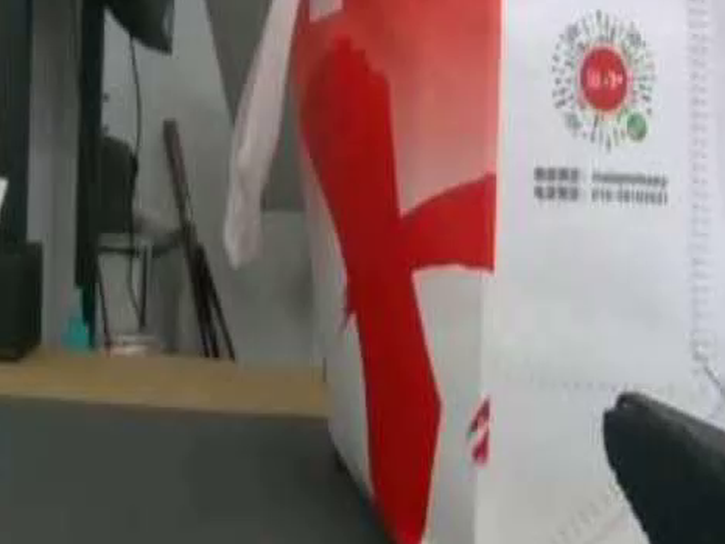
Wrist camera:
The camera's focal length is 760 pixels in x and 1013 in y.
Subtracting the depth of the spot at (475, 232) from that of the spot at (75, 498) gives 10.4 centimeters.
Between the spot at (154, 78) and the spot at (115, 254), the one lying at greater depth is the spot at (154, 78).
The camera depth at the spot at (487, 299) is 32.4 centimeters.
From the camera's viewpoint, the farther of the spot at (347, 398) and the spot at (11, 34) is the spot at (11, 34).
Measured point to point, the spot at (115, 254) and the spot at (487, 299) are 177.2 centimeters apart.
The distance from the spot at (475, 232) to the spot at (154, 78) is 276.0 centimeters.
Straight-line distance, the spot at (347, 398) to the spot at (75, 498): 17.4 centimeters.
